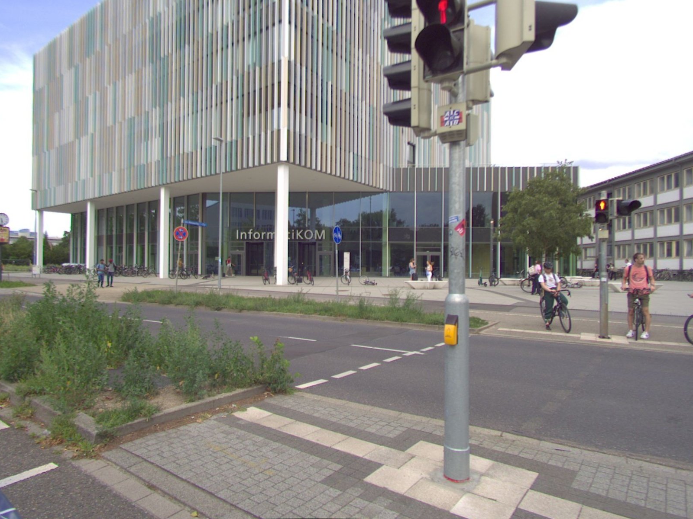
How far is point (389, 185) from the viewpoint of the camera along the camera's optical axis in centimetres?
4030

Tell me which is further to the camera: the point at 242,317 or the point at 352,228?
the point at 352,228

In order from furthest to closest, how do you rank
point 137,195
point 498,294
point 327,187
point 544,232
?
1. point 137,195
2. point 327,187
3. point 544,232
4. point 498,294

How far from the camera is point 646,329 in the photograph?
1026cm

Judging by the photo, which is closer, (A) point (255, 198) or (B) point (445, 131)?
(B) point (445, 131)

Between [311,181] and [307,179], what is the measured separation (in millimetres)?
1088

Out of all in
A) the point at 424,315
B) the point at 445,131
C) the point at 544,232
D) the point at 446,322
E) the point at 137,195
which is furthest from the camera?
the point at 137,195

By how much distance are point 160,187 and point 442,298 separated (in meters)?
29.0

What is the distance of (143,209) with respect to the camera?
50748mm

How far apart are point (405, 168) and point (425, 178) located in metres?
2.01

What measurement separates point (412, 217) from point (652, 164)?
25.7m

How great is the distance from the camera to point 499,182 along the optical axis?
40129 millimetres

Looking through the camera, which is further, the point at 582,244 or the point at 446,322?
the point at 582,244

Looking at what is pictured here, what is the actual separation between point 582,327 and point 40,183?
61.1 m

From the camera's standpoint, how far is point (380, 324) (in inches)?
473

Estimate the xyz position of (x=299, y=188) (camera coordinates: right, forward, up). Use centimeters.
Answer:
(-429, 3889, 622)

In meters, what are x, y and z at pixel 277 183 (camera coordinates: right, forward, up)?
(-5.84, 36.15, 6.24)

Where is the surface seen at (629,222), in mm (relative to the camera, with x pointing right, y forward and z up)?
(31431, 50699, 4020)

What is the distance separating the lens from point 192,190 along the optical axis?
3873cm

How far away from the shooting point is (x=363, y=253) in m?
40.4

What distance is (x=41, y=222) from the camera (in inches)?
2113

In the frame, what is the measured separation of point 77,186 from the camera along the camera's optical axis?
45.7 m

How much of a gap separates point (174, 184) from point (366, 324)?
29283 millimetres
